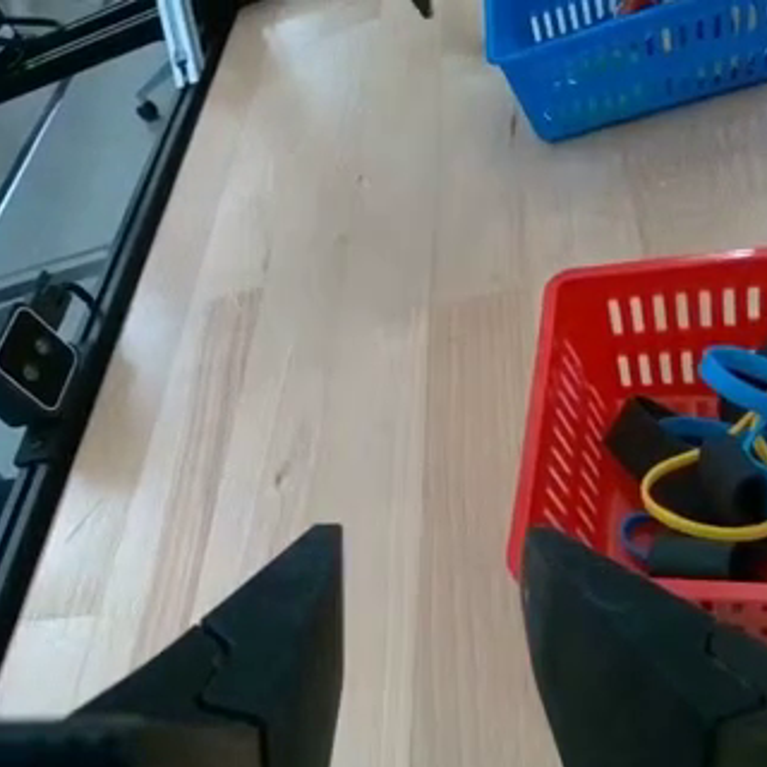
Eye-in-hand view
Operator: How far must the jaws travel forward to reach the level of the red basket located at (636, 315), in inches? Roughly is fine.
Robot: About 6 in.
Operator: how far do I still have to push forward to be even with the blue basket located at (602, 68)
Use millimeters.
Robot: About 293 mm, forward only.
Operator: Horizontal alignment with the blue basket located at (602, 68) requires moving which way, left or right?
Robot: Right, as far as I can tell.
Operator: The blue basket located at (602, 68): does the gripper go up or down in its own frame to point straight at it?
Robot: Move the gripper up.
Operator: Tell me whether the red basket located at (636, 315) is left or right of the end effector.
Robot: The red basket located at (636, 315)? right.
